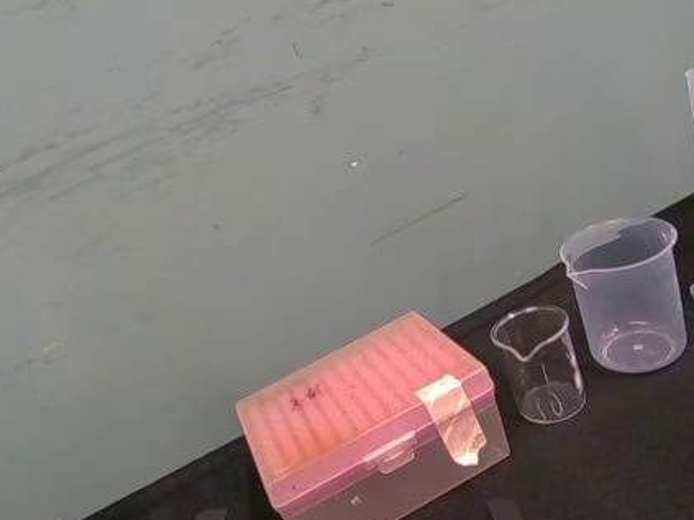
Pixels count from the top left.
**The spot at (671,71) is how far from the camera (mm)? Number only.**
754

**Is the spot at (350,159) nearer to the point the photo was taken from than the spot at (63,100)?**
no

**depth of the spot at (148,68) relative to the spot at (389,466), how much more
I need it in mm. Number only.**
267

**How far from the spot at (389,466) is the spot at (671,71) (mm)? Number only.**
643

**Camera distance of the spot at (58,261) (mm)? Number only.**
608

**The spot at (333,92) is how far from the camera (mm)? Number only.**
641

